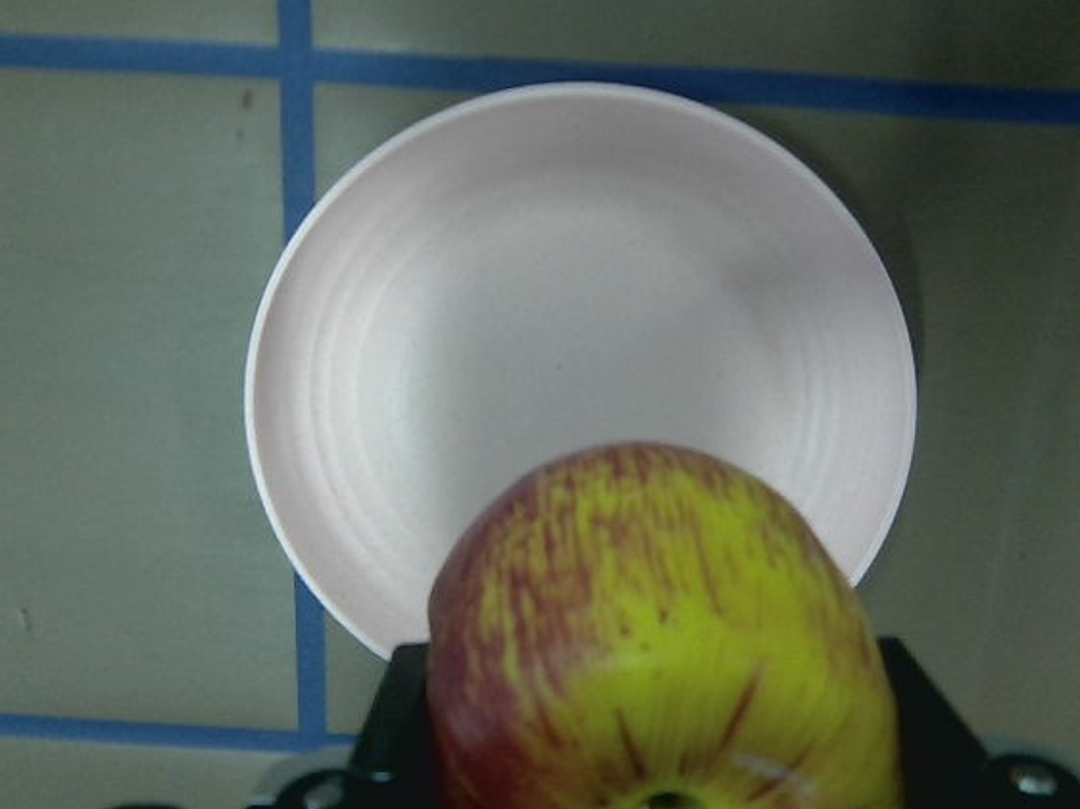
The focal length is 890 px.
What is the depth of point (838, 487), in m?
0.28
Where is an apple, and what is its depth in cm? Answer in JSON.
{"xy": [652, 646], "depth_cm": 11.0}
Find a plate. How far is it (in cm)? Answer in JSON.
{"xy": [562, 269], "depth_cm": 27.6}
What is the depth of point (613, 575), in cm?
11.6
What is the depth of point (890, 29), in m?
0.26
